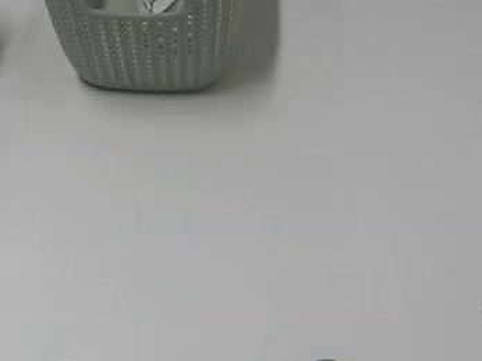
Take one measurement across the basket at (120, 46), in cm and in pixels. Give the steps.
True size ≈ 13.3 cm
Opposite edges: (55, 29), (238, 29)
Apparent size = 238 - 55 = 183 px
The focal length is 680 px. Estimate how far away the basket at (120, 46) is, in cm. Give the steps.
Depth = focal length × true size / apparent size = 680 × 13.3 / 183 = 49.4 cm
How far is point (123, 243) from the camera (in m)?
0.44
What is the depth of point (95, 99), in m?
0.53
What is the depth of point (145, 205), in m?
0.46
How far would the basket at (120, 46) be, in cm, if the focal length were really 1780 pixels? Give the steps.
Depth = focal length × true size / apparent size = 1780 × 13.3 / 183 = 129.4 cm
